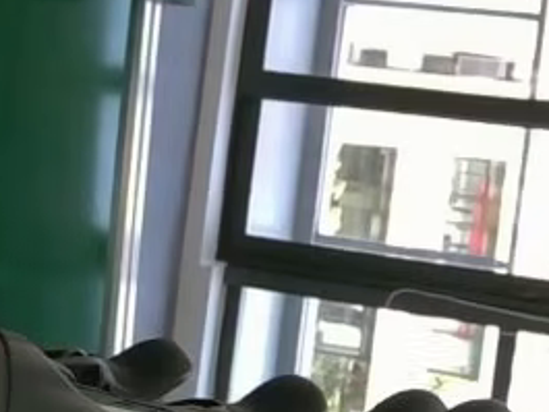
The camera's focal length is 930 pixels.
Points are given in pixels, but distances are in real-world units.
- how far is it the spot at pixel <239, 193> to the spot at pixel <373, 324>
Use a full sentence.
- distance from the spot at pixel <239, 193> to the spot at pixel <373, 324> is roughly 0.6 m
- i need the depth for the spot at pixel <264, 313>
Use a full sentence.
- Relative to the camera, the spot at pixel <264, 313> sits at a depth of 3.1 m.
- What distance is there between the spot at pixel <508, 61> and the spot at pixel <355, 23>? Use a full sentence.
- distance from the spot at pixel <508, 61> to the spot at pixel <355, 23> is roughly 0.5 m
- How far off is the spot at pixel <239, 193> from whoever took this picture? Use a full sentence.
- From the viewpoint of this photo, the spot at pixel <239, 193> is 3.1 m away.
- Estimate the camera's range to the spot at pixel <508, 61>. Use a full sentence.
- The spot at pixel <508, 61> is at a depth of 2.9 m.
